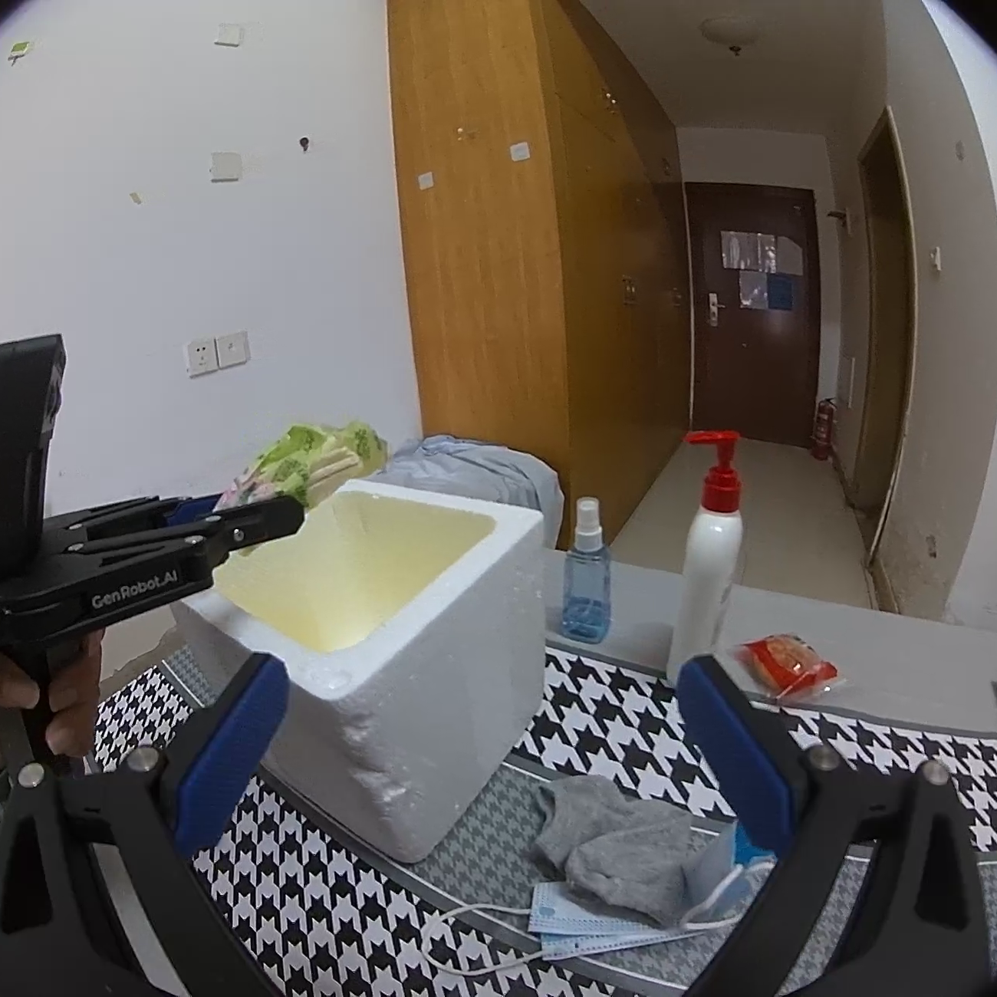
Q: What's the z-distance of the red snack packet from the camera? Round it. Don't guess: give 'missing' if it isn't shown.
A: ~12 inches
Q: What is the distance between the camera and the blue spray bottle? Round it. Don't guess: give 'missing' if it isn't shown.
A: ~15 inches
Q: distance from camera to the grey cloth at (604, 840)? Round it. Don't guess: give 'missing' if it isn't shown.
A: ~8 inches
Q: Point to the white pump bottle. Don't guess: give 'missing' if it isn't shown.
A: (707, 571)
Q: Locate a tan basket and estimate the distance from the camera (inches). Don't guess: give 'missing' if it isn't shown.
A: missing
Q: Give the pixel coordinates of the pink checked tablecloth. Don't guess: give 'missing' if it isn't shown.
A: missing
